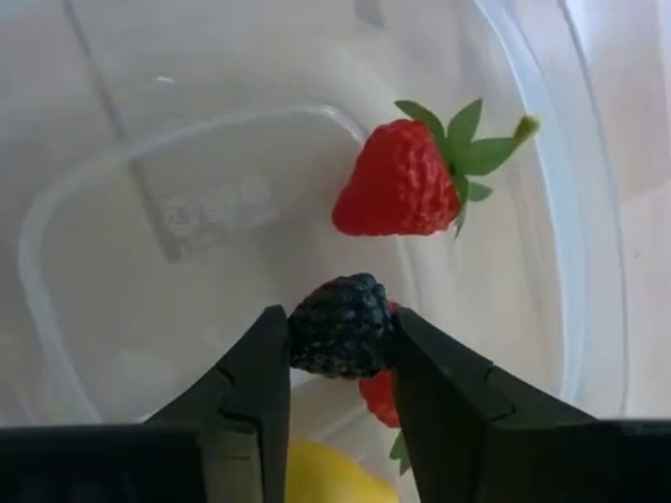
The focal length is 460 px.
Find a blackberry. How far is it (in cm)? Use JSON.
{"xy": [341, 322], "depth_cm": 9.7}
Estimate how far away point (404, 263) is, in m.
0.16
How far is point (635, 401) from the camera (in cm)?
22.4
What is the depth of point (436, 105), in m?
0.15
